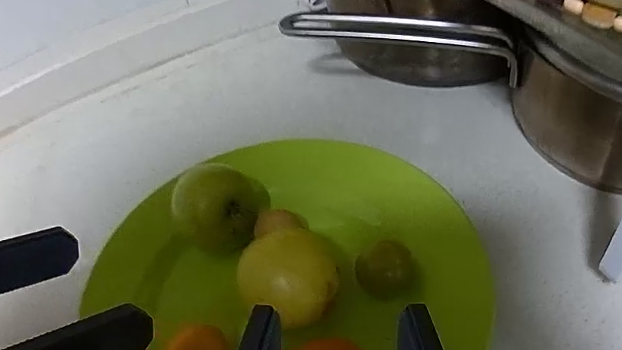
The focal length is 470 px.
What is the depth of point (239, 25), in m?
0.459
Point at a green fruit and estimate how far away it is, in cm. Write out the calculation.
Pixel: (215, 201)
Endpoints: (174, 187), (254, 226)
Apparent size = √((254 − 174)² + (226 − 187)²) = 89 px
Real size ≈ 4.9 cm
Distance = focal length × real size ÷ apparent size = 470 × 4.9 ÷ 89 = 25.9 cm
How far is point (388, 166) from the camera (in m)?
0.280
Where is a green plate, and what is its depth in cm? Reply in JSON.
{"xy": [359, 194], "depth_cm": 27.8}
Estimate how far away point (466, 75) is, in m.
0.349
